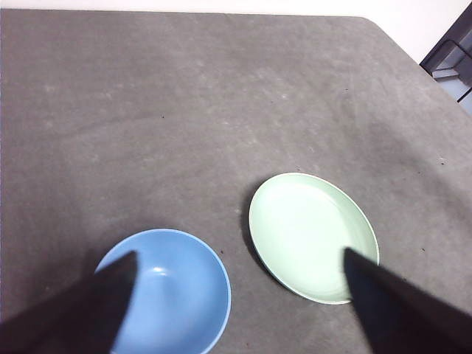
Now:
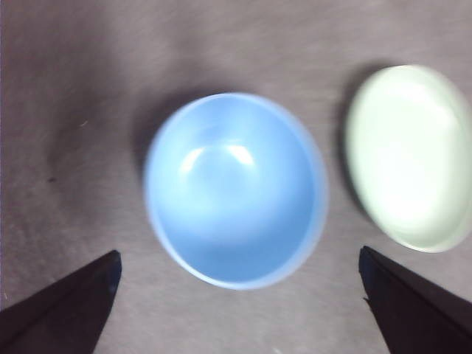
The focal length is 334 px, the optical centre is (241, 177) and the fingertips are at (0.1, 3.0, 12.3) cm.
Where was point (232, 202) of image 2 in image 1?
[167, 311]
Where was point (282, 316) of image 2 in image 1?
out of view
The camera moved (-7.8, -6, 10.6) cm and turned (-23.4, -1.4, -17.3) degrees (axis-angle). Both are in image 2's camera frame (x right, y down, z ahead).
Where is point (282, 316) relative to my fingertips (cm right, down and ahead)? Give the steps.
In image 1: out of view, so can't triangulate
Depth by eye ≈ 30.0 cm
Right of the camera = (x − centre x) × depth / focal length = (282 − 241) × 30.0 / 334 = 3.7 cm
Down from the camera = (y − centre y) × depth / focal length = (316 − 177) × 30.0 / 334 = 12.5 cm
From the fingertips = (right, down, depth) − fingertips = (3.7, 12.5, 30.0) − (0.1, 3.0, 12.3) = (3.6, 9.5, 17.7) cm
Would the fingertips close on that exact spot? no
